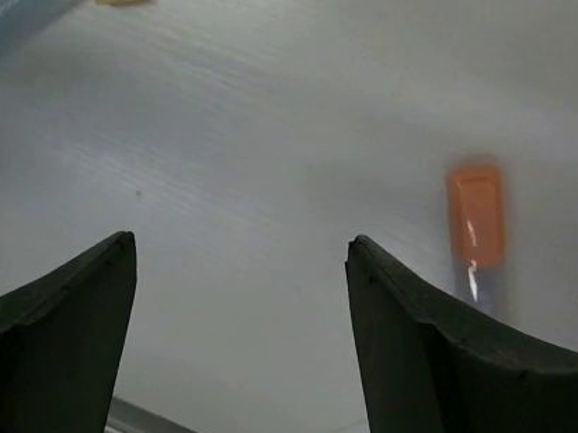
### The spot at pixel x=472, y=11 closer than 0.1 m to the lens? Reply YES or NO.
NO

### What's the camera's distance to the spot at pixel x=268, y=265? Measure in m.
0.294

### Which is nearer to us in this shot, the spot at pixel x=97, y=91 or the spot at pixel x=103, y=358?
spot at pixel x=103, y=358

### In terms of distance from the camera, by what margin does the spot at pixel x=135, y=88 exceed the spot at pixel x=55, y=428? Measure in m.
0.178

### How much is the distance from the spot at pixel x=268, y=265 to the spot at pixel x=55, y=428? Measure in m.
0.202

